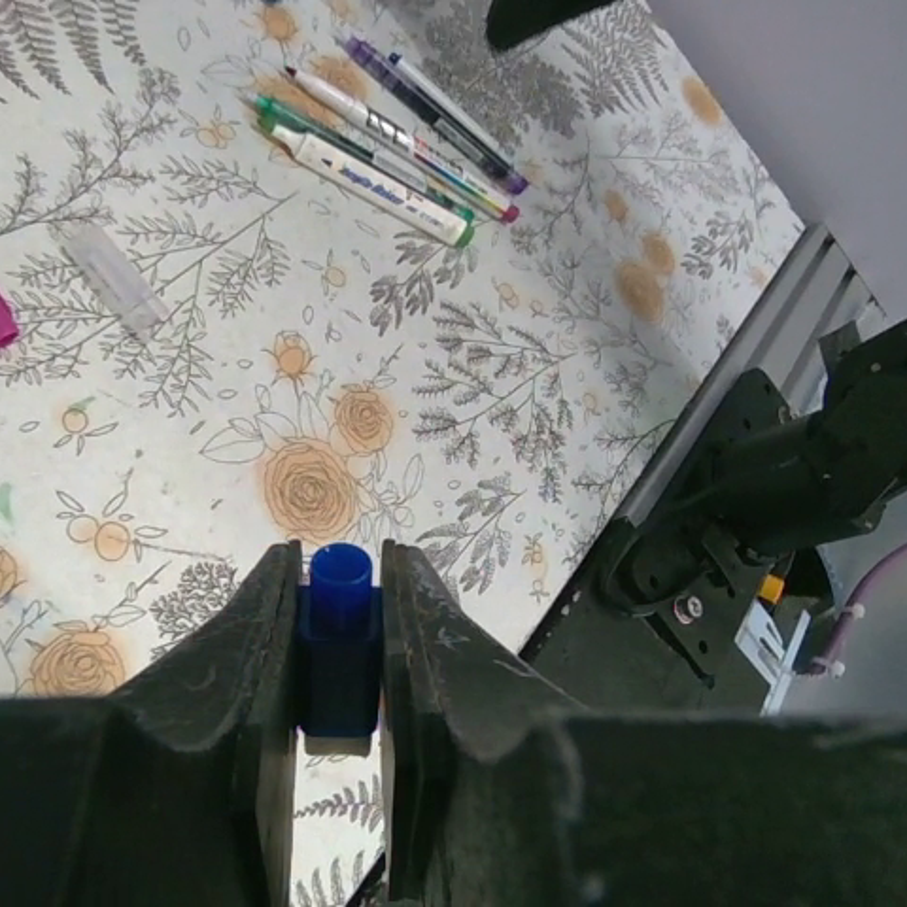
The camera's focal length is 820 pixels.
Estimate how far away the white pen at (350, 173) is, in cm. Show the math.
Physical size ≈ 10.3 cm
Edges: (270, 130), (469, 239)
Apparent size = sqrt((469 - 270)^2 + (239 - 130)^2) = 227 px
Distance from the camera = focal length * physical size / apparent size = 820 * 10.3 / 227 = 37.2 cm
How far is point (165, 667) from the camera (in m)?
0.09
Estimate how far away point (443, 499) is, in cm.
33.9
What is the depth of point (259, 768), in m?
0.07
